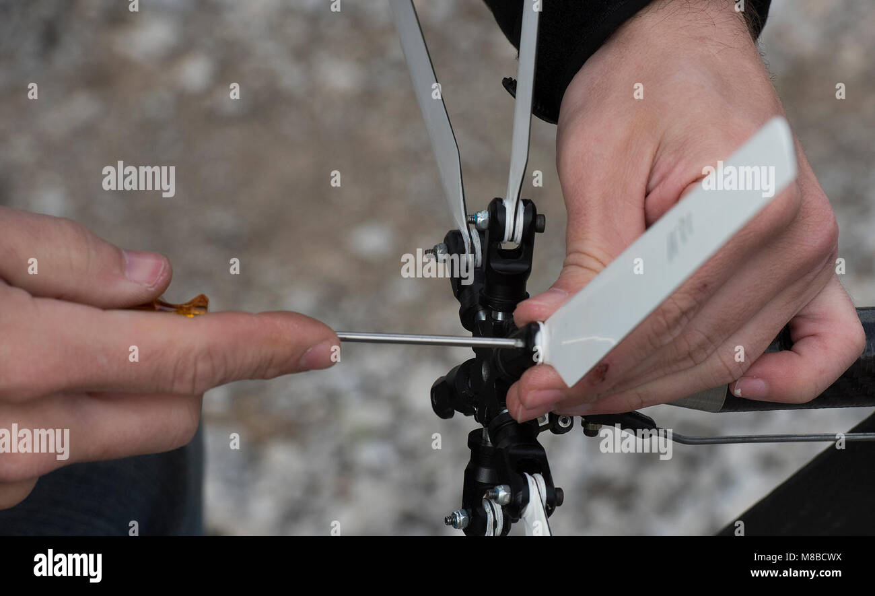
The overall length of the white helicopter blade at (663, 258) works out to 93 millimetres.
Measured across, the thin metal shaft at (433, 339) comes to 3 millimetres.
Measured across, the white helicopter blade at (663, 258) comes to 17 millimetres.
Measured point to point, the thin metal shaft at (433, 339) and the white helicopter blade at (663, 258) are 108 millimetres apart.
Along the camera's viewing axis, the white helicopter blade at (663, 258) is 339 millimetres out.
